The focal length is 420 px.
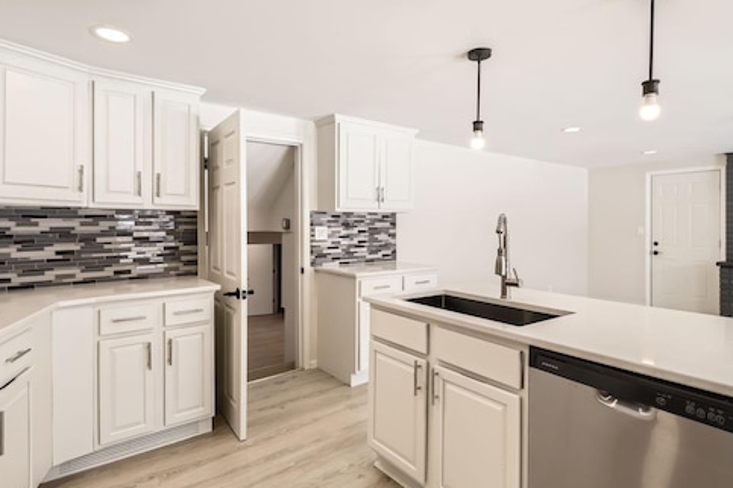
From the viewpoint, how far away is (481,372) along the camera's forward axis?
164 centimetres

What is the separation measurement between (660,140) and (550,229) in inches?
79.8

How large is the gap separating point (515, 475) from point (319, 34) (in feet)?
6.99

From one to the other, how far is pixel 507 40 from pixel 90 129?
2453 millimetres

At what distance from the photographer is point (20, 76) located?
2.28 m

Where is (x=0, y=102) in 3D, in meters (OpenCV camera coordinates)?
(-1.90, -0.74, 2.22)

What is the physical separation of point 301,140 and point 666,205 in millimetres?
5352

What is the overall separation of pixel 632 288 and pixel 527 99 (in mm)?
4563

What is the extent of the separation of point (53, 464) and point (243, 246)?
4.67 feet

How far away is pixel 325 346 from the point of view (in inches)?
148

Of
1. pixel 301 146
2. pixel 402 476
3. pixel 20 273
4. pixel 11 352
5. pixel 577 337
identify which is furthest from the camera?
pixel 301 146

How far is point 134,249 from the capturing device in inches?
116

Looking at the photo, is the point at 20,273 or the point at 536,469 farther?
the point at 20,273

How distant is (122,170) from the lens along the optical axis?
266cm

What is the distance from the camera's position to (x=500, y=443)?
1582 mm

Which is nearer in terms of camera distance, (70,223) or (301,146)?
(70,223)

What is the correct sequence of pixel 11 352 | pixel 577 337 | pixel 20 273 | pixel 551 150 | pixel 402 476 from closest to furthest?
pixel 577 337 < pixel 11 352 < pixel 402 476 < pixel 20 273 < pixel 551 150

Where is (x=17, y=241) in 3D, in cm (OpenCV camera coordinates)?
(-208, -1, 255)

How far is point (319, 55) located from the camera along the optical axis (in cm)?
234

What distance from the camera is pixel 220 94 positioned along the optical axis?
3035 millimetres

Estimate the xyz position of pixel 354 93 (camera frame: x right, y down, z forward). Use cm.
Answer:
(-8, -109, 300)

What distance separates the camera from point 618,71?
2.52 metres

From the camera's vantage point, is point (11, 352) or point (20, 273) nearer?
point (11, 352)
